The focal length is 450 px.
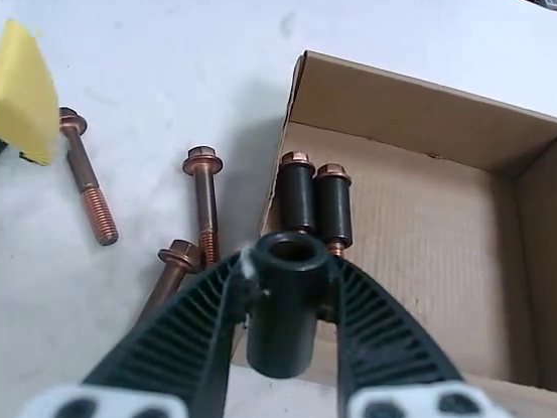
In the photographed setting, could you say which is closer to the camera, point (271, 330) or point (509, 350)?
point (271, 330)

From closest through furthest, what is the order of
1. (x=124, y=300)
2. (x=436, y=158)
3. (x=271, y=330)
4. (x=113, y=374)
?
1. (x=113, y=374)
2. (x=271, y=330)
3. (x=124, y=300)
4. (x=436, y=158)

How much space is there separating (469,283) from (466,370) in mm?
45

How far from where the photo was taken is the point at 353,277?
0.117 m

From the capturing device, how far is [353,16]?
0.338 meters

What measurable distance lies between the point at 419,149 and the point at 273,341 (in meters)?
0.187

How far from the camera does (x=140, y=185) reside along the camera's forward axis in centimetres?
23.7

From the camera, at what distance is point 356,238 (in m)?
0.238

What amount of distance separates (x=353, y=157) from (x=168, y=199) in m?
0.107

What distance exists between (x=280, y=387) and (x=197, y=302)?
0.339 feet

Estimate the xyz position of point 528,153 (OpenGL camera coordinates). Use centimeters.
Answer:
(14.5, 3.2, -25.7)

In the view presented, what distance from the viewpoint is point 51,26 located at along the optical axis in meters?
0.287

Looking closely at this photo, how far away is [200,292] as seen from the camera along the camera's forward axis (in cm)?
11.3

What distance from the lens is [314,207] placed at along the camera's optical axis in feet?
0.746

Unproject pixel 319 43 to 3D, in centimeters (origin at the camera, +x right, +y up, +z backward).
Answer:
(2.9, 11.6, -31.6)

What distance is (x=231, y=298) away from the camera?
114mm

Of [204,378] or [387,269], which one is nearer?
[204,378]
